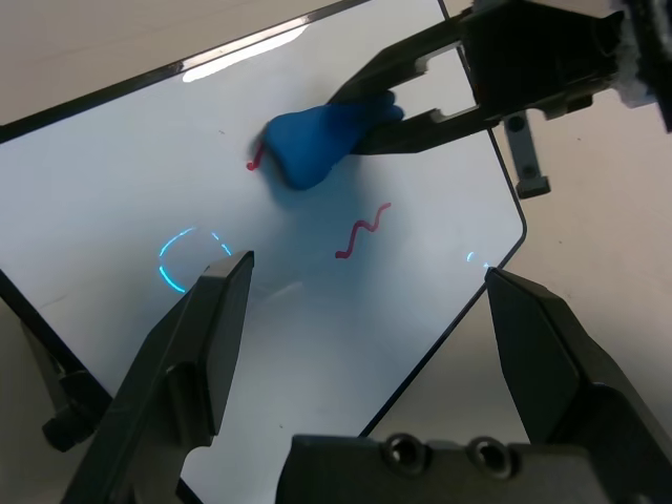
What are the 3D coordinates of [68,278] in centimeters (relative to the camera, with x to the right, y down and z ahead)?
(-9.2, 0.8, 14.2)

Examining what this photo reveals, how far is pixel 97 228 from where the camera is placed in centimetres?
14.8

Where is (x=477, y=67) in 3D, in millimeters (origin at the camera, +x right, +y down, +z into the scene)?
(58, -77, 169)

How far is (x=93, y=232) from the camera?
14.7cm

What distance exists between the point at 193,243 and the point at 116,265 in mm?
31

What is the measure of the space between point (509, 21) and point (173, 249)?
0.513ft

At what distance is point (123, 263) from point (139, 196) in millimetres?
26

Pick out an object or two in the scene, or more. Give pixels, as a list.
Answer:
- bluish ring [183,258]
- red squiggle [352,239]

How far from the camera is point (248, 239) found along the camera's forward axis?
0.19 m

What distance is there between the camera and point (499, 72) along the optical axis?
0.17m

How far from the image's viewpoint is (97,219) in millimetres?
148

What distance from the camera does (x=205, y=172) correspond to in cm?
17.6

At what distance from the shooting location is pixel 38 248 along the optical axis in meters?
0.14

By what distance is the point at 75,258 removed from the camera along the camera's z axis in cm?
14.3

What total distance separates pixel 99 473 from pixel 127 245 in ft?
0.37
